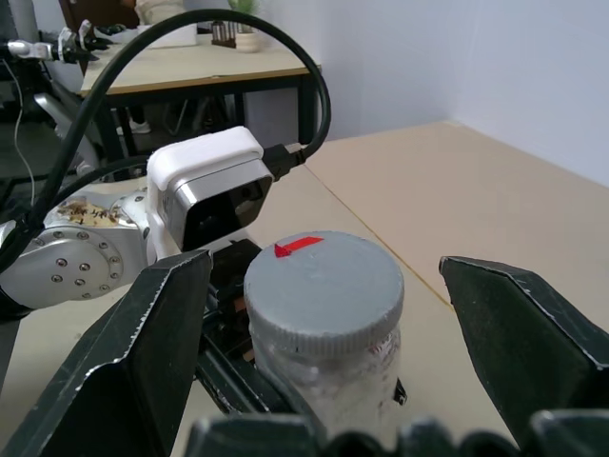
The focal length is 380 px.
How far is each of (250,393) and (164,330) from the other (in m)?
0.059

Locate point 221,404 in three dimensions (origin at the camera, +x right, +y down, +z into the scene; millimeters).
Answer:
(-26, 58, 124)

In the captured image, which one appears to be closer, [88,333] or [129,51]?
[88,333]

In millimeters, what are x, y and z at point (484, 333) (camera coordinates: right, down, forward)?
(41, 23, 82)

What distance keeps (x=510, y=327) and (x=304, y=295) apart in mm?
51

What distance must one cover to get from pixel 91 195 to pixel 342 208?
0.369 m

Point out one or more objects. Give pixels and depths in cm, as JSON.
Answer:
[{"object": "grey lid", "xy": [324, 281], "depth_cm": 10.8}]

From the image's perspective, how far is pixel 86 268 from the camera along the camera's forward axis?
0.214 metres

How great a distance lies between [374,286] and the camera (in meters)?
0.102

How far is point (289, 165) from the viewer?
7.04 inches

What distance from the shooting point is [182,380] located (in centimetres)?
7.7

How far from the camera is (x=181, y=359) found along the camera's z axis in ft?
0.251

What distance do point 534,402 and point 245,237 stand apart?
0.146 m

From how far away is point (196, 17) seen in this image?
16.3cm

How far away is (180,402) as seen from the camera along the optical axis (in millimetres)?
76

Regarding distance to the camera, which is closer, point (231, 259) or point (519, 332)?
point (519, 332)

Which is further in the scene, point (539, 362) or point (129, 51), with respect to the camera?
point (129, 51)

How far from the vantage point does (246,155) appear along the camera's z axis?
146 millimetres
